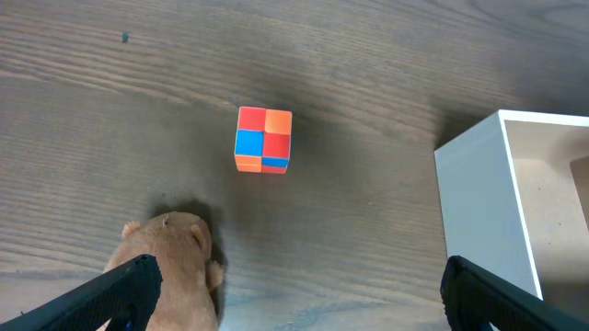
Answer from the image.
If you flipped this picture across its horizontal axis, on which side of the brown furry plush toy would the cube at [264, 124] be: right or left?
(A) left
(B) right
B

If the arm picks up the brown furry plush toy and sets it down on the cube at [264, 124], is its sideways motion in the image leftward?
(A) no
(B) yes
A

